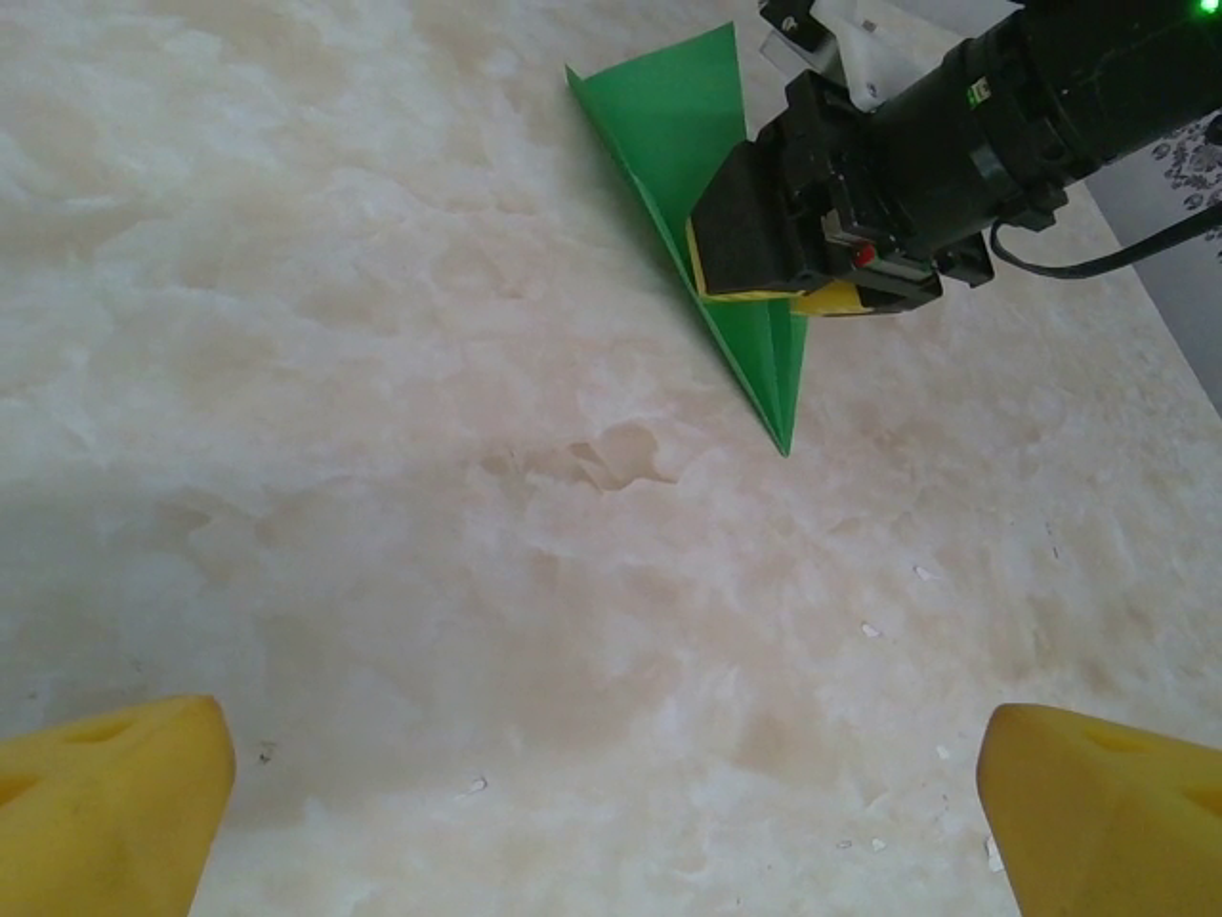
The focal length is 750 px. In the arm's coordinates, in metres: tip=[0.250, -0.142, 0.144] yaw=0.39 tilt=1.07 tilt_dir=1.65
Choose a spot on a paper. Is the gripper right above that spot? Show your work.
Paper: at (663, 109)
Spot straight below the gripper: (353, 821)
Offset right in the image ≈ 0.078 m
Offset up in the image ≈ 0.292 m
Image right, in the arm's axes = (cos(yaw), sin(yaw)) = (cos(0.39), sin(0.39)) = (0.925, 0.380)
Image up, in the arm's axes = (-sin(yaw), cos(yaw)) = (-0.380, 0.925)
Move = offset right × image right + offset up × image up = 0.078 × (0.925, 0.380) + 0.292 × (-0.380, 0.925) = (-0.039, 0.300) m
Goal = tip + move = (0.250, -0.142) + (-0.039, 0.300) = (0.211, 0.158) m
Length of the move = √((-0.039)² + 0.300²) = 0.303 m
Lined up (within 0.02 m)? 0.303 ≥ 0.02, so no
